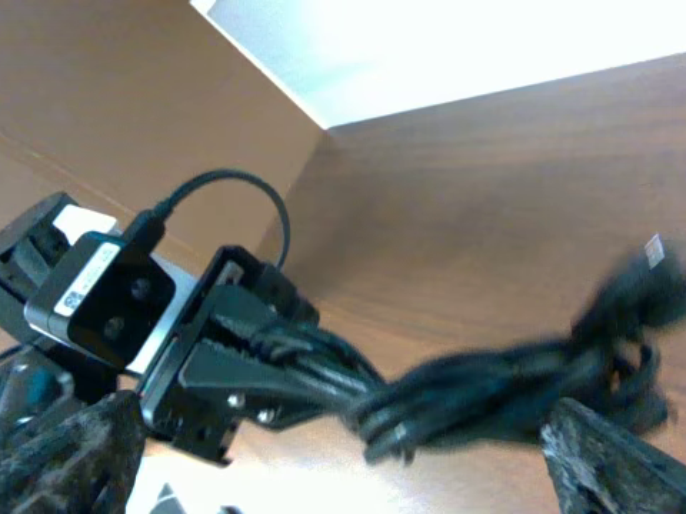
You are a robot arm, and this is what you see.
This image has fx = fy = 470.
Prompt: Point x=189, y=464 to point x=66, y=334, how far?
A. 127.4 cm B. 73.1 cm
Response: B

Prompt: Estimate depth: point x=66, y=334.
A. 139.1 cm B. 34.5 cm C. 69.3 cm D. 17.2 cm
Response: D

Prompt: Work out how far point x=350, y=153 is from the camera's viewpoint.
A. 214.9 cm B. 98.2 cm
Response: B

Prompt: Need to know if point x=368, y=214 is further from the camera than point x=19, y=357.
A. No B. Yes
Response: B

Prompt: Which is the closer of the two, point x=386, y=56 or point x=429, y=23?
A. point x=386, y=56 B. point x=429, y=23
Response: B

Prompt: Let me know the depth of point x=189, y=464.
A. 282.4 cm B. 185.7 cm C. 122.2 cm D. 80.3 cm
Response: D

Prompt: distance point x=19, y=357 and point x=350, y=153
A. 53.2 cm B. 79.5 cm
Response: B

